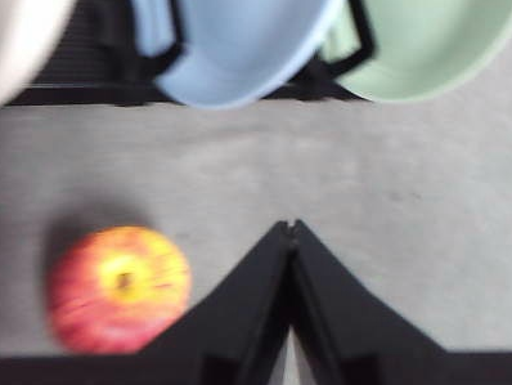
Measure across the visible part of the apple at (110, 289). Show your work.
Actual size ≈ 7.2 cm
Opposite edges: (48, 289), (189, 289)
Size in pixels = 189 - 48 = 141 px
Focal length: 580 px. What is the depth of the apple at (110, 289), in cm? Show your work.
Depth = focal length * actual size / size in pixels = 580 * 7.2 / 141 = 29.6 cm
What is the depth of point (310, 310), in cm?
9.2
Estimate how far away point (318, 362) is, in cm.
8.9
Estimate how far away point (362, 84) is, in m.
0.455
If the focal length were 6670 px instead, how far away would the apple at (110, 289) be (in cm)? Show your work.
Depth = focal length * actual size / size in pixels = 6670 * 7.2 / 141 = 340.6 cm
